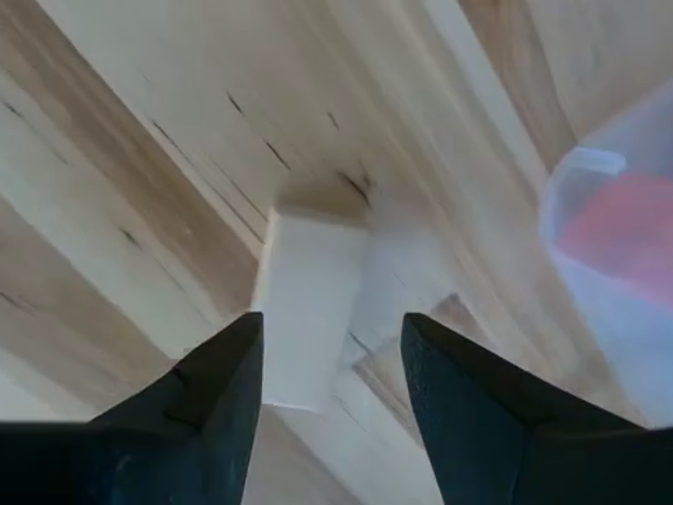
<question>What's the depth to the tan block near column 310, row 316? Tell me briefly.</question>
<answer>About 14.2 centimetres from the camera.</answer>
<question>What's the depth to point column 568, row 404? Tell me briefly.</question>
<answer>About 6.8 centimetres from the camera.</answer>
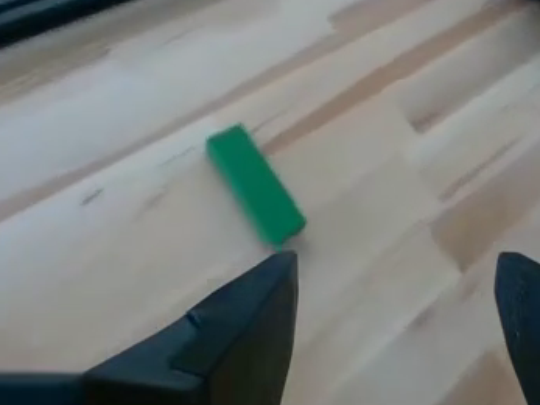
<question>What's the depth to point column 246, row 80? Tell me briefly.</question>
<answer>About 34.4 centimetres from the camera.</answer>
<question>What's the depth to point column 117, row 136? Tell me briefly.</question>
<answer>About 31.7 centimetres from the camera.</answer>
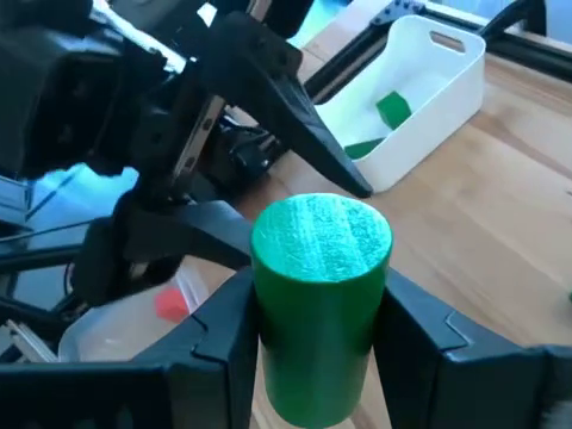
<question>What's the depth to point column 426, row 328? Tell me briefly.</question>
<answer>About 7.0 centimetres from the camera.</answer>
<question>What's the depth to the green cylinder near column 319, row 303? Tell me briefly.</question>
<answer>About 7.4 centimetres from the camera.</answer>
